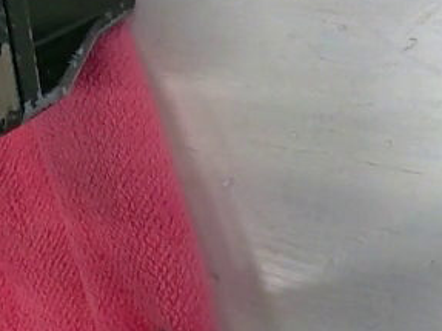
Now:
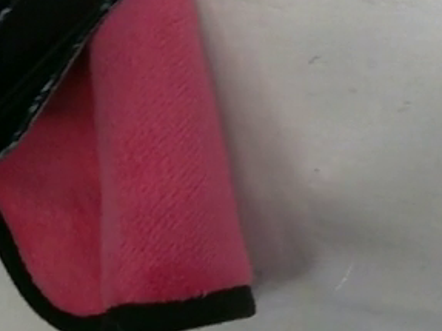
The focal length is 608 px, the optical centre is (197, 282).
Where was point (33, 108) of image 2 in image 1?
moved
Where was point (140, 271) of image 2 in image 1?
moved
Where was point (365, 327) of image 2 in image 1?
out of view
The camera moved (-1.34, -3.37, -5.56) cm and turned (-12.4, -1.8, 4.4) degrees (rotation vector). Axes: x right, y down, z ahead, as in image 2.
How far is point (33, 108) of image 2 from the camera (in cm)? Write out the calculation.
Same point in image 1: it moved, so can't triangulate
Depth by eye ≈ 16.6 cm
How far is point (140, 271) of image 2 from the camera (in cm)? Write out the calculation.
Same point in image 1: it moved, so can't triangulate
Depth by eye ≈ 17.0 cm
